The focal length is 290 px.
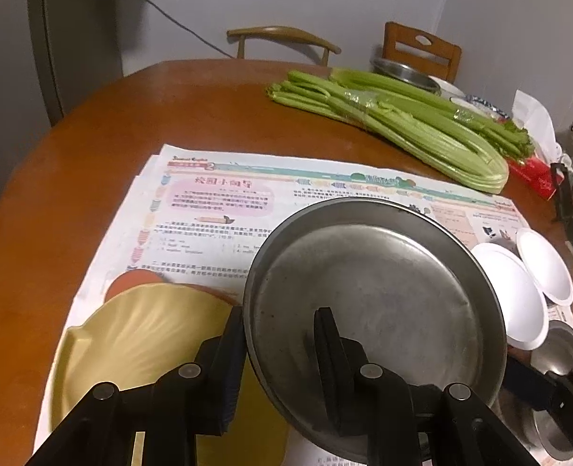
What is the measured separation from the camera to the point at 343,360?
8.6 cm

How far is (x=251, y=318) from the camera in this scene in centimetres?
11.2

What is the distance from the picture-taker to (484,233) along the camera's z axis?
314mm

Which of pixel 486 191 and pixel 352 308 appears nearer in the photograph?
pixel 352 308

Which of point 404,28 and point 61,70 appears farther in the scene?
point 404,28

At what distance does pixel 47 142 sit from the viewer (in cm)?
31.6

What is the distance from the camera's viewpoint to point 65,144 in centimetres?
31.7

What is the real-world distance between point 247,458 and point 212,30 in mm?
1392

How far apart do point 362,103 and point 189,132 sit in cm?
24.8

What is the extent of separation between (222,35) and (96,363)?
4.380ft

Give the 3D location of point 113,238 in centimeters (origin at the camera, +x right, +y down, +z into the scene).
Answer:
(-15.7, 0.5, 23.1)

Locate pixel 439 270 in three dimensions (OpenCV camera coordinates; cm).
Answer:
(9.3, 2.2, 15.9)

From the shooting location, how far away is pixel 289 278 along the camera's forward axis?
0.464ft

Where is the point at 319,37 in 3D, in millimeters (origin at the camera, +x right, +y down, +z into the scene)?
(139, -829, 1034)

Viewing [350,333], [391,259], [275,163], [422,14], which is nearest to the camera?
[350,333]

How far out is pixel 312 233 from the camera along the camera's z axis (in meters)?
0.156

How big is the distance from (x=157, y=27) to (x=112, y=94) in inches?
33.88

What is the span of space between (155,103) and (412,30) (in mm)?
1139

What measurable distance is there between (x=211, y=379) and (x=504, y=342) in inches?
5.53

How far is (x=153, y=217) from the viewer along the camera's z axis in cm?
25.5

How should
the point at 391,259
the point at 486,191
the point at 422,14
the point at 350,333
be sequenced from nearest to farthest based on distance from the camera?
1. the point at 350,333
2. the point at 391,259
3. the point at 486,191
4. the point at 422,14

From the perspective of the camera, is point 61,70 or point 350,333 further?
point 61,70

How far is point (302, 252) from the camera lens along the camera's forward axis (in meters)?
0.150
